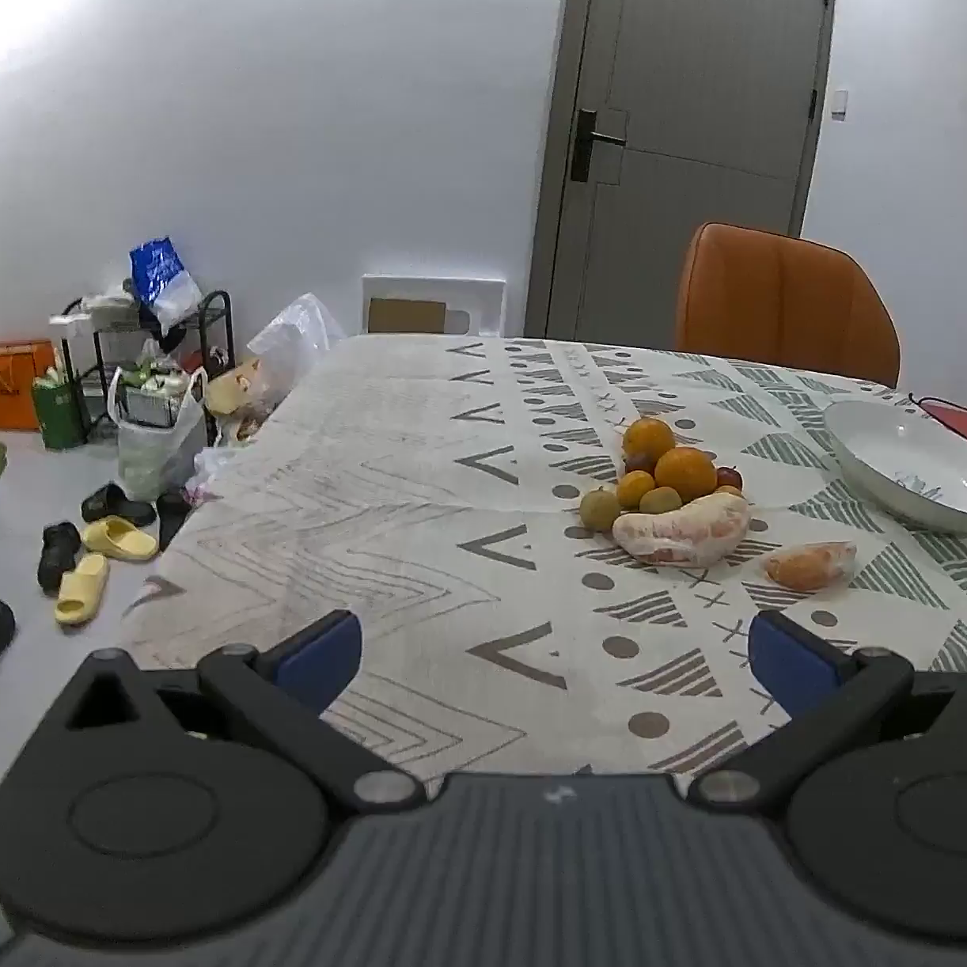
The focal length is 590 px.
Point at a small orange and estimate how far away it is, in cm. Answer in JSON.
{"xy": [650, 437], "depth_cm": 41.8}
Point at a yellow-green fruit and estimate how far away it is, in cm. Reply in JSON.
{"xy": [601, 509], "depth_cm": 35.4}
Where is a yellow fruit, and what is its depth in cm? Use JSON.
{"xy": [684, 470], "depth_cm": 38.0}
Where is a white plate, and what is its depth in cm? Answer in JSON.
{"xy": [922, 470], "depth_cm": 49.3}
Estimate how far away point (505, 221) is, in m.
1.70
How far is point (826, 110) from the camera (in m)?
1.53
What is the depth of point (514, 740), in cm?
22.0
